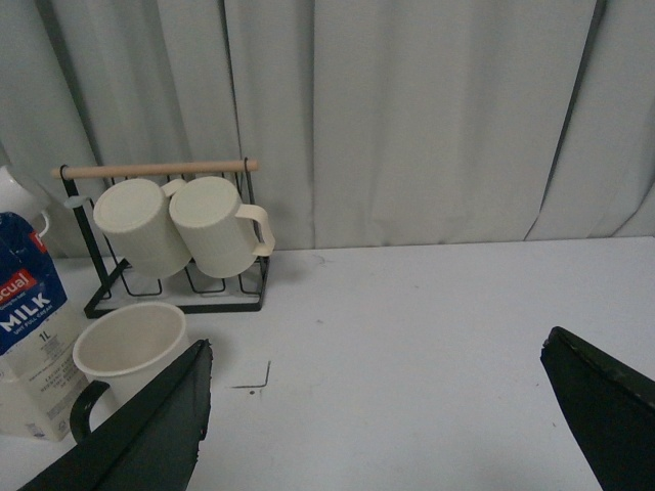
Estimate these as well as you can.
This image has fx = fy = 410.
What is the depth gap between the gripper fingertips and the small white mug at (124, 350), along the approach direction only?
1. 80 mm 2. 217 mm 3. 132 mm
2
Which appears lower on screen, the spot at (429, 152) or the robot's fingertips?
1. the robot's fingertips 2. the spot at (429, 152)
1
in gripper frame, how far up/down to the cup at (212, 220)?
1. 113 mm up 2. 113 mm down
2
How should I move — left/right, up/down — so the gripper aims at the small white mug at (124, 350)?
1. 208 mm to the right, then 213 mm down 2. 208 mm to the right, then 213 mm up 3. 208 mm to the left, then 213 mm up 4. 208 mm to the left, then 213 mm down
4
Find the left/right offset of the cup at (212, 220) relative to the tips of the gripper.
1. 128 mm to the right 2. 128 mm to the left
2
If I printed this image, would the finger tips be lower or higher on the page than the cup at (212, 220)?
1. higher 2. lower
2
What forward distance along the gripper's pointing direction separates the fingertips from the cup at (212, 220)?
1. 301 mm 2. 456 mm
1
